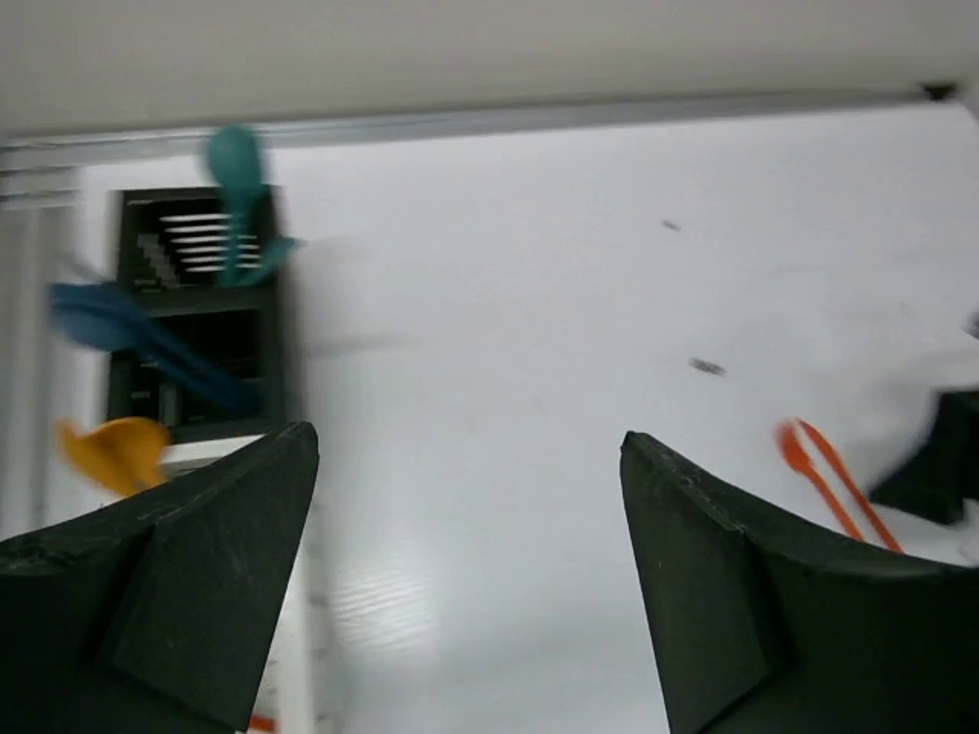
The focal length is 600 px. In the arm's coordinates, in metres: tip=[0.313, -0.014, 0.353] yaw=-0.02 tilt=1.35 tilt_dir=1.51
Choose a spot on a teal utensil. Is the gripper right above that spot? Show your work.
Teal utensil: pixel (237, 170)
Spot straight below the gripper: (412, 596)
Offset right in the picture ≈ -0.115 m
Offset up in the picture ≈ 0.188 m
Picture right, in the arm's axes = (cos(yaw), sin(yaw)) = (cos(-0.02), sin(-0.02)) = (1.000, -0.020)
Picture up, in the arm's axes = (-sin(yaw), cos(yaw)) = (0.020, 1.000)
Move = offset right × picture right + offset up × picture up = -0.115 × (1.000, -0.020) + 0.188 × (0.020, 1.000) = (-0.111, 0.190) m
Target = tip + move = (0.313, -0.014) + (-0.111, 0.190) = (0.202, 0.176) m
Length of the move = √((-0.111)² + 0.190²) = 0.220 m
Lined up (within 0.02 m)? 0.220 ≥ 0.02, so no
